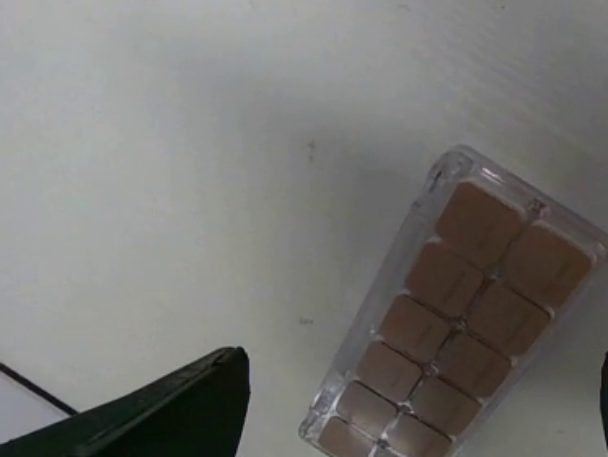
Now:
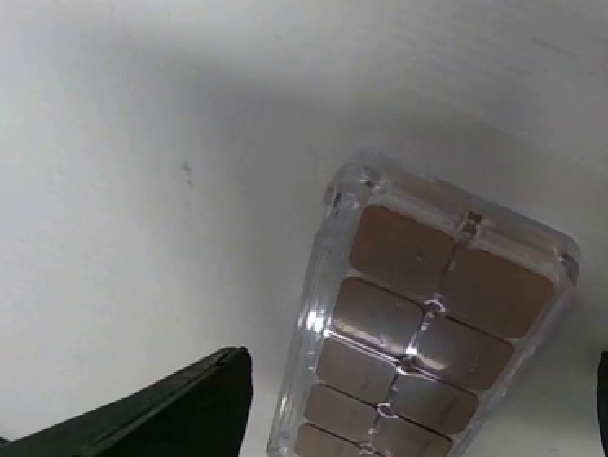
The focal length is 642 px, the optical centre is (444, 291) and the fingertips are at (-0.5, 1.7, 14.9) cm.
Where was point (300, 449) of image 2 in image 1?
[341, 408]
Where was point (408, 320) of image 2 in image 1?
[469, 286]
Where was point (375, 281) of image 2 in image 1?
[451, 248]
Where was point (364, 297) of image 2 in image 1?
[438, 262]
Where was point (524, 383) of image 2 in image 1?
[549, 358]
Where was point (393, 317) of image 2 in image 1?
[458, 282]
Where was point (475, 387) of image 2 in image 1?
[511, 352]
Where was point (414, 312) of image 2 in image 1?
[477, 278]
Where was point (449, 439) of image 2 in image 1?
[477, 403]
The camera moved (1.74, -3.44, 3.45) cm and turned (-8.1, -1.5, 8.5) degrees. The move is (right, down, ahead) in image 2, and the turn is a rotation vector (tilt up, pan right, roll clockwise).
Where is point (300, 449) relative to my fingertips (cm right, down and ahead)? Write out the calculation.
In image 1: (341, 408)
Lens distortion: small
With the camera's turn undone = (341, 408) rotated by (8.1, 1.5, -8.5) degrees = (371, 328)
Parallax in y = 328 − 449 = -121 px
Pixels from centre = 328 − 291 = 37 px
Depth = (focal length × move down − pixels from centre × move ahead) ÷ parallax = (642 × (-3.44) − 37 × 3.45) ÷ (-121) = (-2208.48 − 127.65) ÷ (-121) = -2336.13 ÷ (-121) = 19.3 cm
Right of the camera = (x − centre x) × depth ÷ focal length = (300 − 444) × 19.3 ÷ 642 = -4.3 cm
Down from the camera = (y − centre y) × depth ÷ focal length = (449 − 291) × 19.3 ÷ 642 = 4.7 cm
From the fingertips = (right, down, depth) − fingertips = (-4.3, 4.7, 19.3) − (-0.5, 1.7, 14.9) = (-3.8, 3.0, 4.4) cm
Between the fingers? no
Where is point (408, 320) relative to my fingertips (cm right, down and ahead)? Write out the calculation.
In image 1: (469, 286)
Lens distortion: small
With the camera's turn undone = (469, 286) rotated by (8.1, 1.5, -8.5) degrees = (478, 190)
Parallax in y = 190 − 320 = -130 px
Pixels from centre = 190 − 291 = -101 px
Depth = (focal length × move down − pixels from centre × move ahead) ÷ parallax = (642 × (-3.44) − (-101) × 3.45) ÷ (-130) = (-2208.48 − (-348.45)) ÷ (-130) = -1860.03 ÷ (-130) = 14.3 cm
Right of the camera = (x − centre x) × depth ÷ focal length = (408 − 444) × 14.3 ÷ 642 = -0.8 cm
Down from the camera = (y − centre y) × depth ÷ focal length = (320 − 291) × 14.3 ÷ 642 = 0.6 cm
From the fingertips = (right, down, depth) − fingertips = (-0.8, 0.6, 14.3) − (-0.5, 1.7, 14.9) = (-0.3, -1.1, -0.6) cm
Between the fingers? maybe
